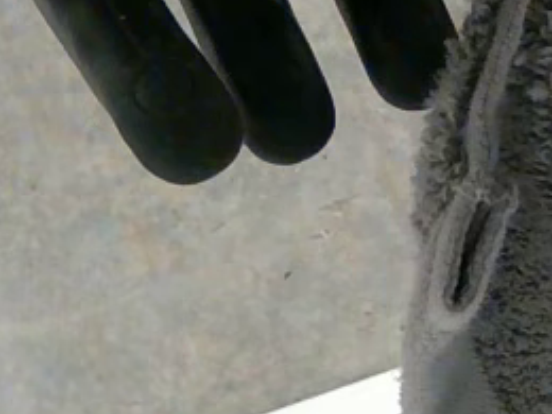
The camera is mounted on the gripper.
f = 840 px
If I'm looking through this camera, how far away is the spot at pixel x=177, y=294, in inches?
26.1 in
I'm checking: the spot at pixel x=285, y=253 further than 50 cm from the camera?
yes
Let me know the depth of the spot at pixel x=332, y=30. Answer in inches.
25.9 in
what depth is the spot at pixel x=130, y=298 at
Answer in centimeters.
66.1 cm
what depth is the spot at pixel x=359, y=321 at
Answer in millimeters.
677 mm
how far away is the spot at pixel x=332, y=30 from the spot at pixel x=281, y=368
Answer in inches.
10.6 in
